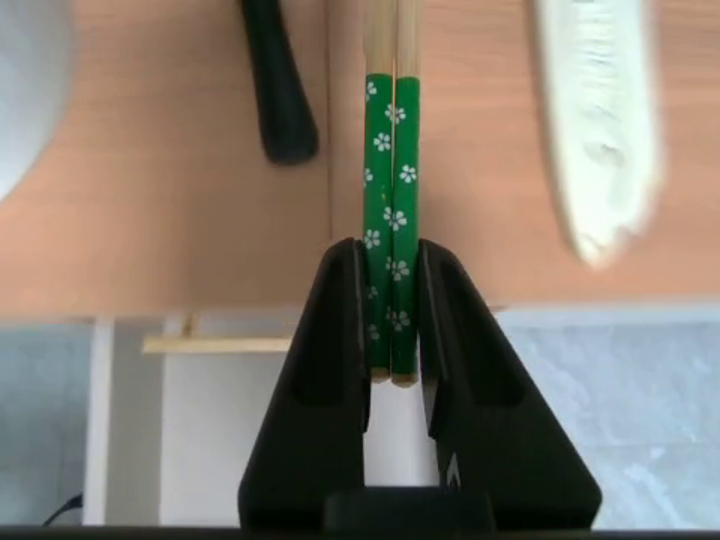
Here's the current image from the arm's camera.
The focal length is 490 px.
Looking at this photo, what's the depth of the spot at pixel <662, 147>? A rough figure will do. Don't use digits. Twenty-three centimetres
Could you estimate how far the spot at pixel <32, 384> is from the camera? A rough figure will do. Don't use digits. Eighty-nine centimetres
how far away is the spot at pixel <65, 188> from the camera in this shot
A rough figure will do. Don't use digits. Twenty centimetres
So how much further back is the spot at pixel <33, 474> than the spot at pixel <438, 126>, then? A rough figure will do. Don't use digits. Sixty-four centimetres
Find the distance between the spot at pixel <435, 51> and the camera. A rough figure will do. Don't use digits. Twenty-three centimetres
